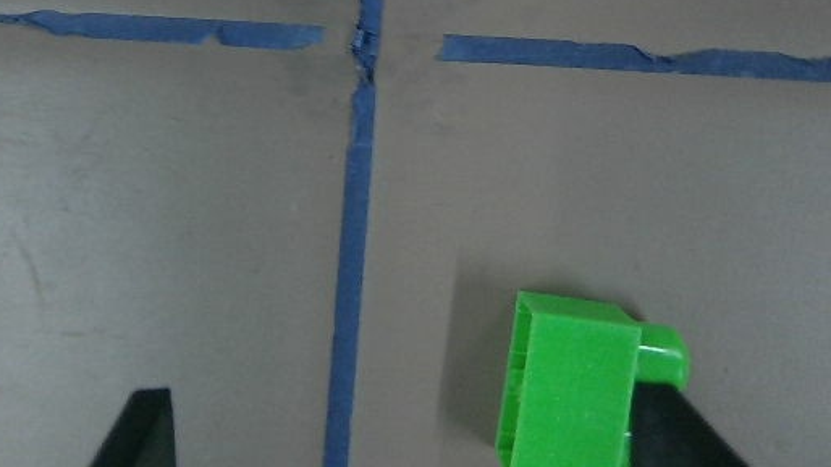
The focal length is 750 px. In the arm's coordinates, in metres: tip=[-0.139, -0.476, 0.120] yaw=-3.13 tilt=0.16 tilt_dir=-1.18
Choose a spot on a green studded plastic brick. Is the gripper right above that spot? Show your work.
Green studded plastic brick: pixel (577, 357)
Going straight down, the gripper lands at: (395, 292)
Offset right in the picture ~ 0.061 m
Offset up in the picture ~ -0.017 m
Picture right, in the arm's axes = (cos(yaw), sin(yaw)) = (cos(-3.13), sin(-3.13)) = (-1.000, -0.012)
Picture up, in the arm's axes = (-sin(yaw), cos(yaw)) = (0.012, -1.000)
Move = offset right * picture right + offset up * picture up = 0.061 * (-1.000, -0.012) + (-0.017) * (0.012, -1.000) = (-0.061, 0.016) m
Target = tip + move = (-0.139, -0.476) + (-0.061, 0.016) = (-0.200, -0.460) m
Length of the move = sqrt((-0.061)**2 + 0.016**2) = 0.063 m
Lined up (within 0.02 m)? 0.063 >= 0.02, so no
